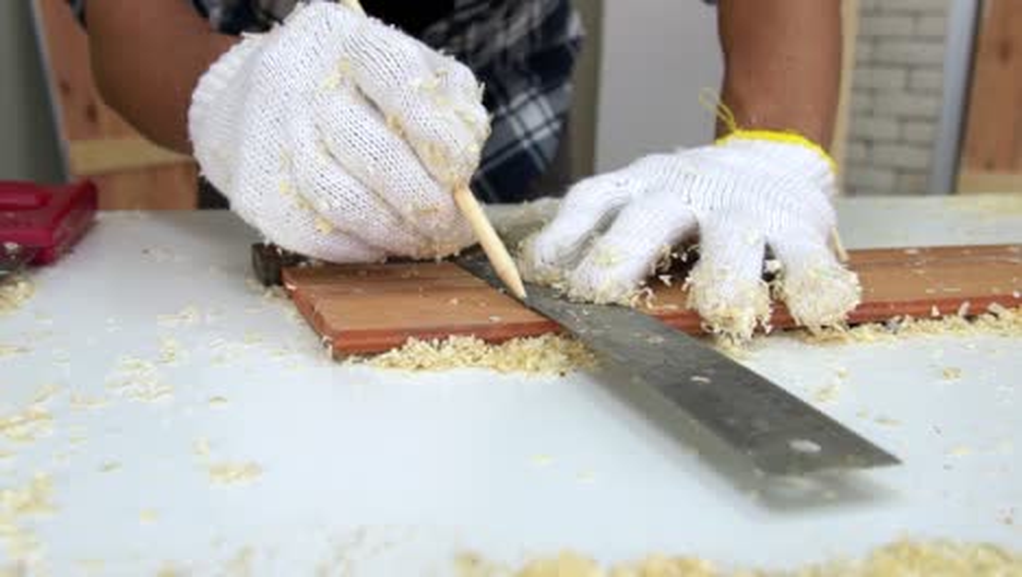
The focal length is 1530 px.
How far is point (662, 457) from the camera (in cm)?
59.7
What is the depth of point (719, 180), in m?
0.770
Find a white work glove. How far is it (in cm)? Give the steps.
Position in the image: (721, 219)
Opposite edges: (525, 245), (830, 232)
Size in the image = √((830 − 525)² + (245 − 232)²) = 305 px
Real size ≈ 15.2 cm
Distance from the camera = focal length × real size / size in the image = 1530 × 15.2 / 305 = 76.2 cm
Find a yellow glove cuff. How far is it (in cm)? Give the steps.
Position in the image: (782, 140)
Opposite edges: (719, 138), (833, 158)
Size in the image = √((833 − 719)² + (158 − 138)²) = 116 px
Real size ≈ 6.4 cm
Distance from the camera = focal length × real size / size in the image = 1530 × 6.4 / 116 = 84.4 cm
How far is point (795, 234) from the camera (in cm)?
74.8
